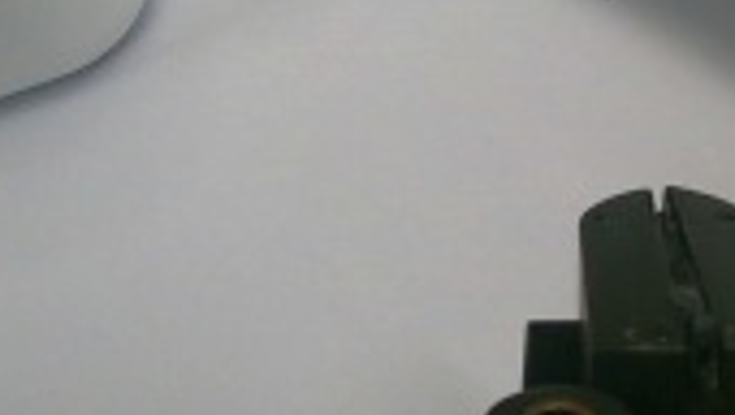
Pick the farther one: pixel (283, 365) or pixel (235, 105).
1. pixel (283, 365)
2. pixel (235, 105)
2
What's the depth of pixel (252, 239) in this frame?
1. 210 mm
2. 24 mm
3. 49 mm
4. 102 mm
1
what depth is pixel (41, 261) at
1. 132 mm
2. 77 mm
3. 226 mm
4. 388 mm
3
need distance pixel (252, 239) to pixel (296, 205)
12 mm
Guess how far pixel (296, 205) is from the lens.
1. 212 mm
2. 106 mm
1
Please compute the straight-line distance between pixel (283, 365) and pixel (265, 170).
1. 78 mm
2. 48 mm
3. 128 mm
2
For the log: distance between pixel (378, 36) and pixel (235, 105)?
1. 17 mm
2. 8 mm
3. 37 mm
3
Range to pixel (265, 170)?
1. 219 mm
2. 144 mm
1
